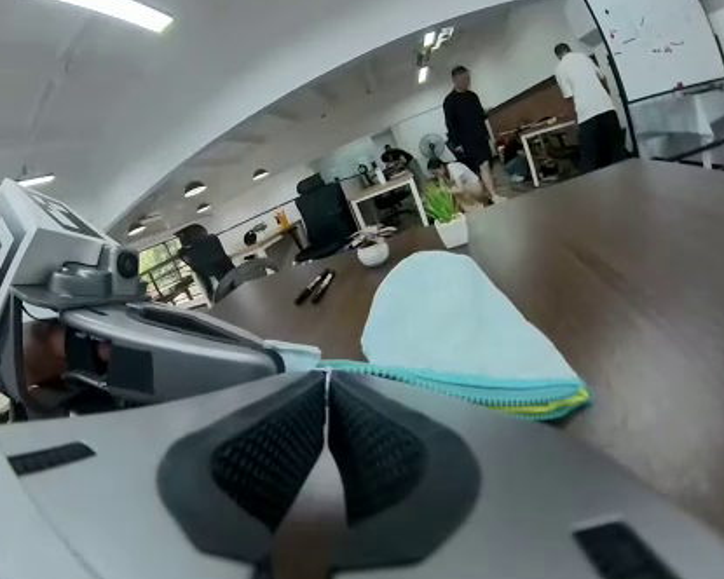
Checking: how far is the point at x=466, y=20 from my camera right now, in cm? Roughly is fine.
The point at x=466, y=20 sits about 183 centimeters away.

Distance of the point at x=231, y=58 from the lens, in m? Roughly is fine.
2.10 meters.

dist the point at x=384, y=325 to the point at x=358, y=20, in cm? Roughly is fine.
Best guess: 315 centimeters.

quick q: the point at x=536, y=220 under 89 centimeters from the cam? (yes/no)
Yes

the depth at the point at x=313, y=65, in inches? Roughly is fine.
Depth: 83 inches.

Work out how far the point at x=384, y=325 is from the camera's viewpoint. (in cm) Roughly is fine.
27 centimeters or so.

